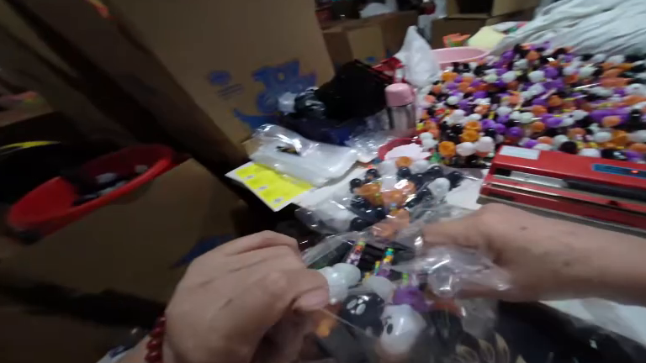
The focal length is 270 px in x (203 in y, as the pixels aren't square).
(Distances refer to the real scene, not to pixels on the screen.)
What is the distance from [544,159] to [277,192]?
620 mm

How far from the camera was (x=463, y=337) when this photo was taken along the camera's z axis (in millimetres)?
358

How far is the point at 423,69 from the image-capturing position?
826 mm

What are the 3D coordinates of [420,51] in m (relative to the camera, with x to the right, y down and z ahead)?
(0.319, -0.580, 0.816)

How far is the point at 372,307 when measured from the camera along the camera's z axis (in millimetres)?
232

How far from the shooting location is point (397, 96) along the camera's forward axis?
0.61 m

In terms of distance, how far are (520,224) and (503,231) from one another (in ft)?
0.04

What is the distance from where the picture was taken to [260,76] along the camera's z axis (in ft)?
2.49

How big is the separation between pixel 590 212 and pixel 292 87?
85.1cm

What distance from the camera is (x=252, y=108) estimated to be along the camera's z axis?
813mm

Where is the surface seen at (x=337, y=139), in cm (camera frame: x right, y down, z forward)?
(4.4, -15.2, 73.7)

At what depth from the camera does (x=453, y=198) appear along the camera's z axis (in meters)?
0.52

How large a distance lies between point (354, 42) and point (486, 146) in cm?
222.0

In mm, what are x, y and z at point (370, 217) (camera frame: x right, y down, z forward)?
(74, 73, 405)

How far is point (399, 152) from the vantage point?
27.20 inches

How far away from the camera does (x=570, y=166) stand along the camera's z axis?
38.4 centimetres
